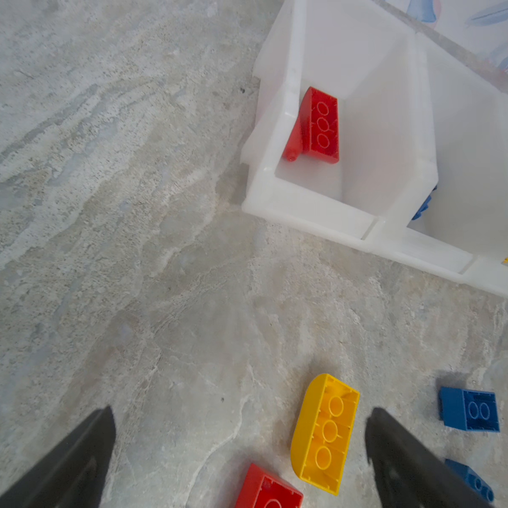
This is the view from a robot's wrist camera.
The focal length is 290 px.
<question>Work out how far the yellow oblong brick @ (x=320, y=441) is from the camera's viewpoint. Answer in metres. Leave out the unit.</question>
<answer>0.197</answer>
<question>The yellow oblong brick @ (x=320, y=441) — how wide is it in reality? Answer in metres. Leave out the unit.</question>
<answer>0.039</answer>
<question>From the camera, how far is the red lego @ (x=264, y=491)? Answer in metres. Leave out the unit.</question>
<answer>0.174</answer>
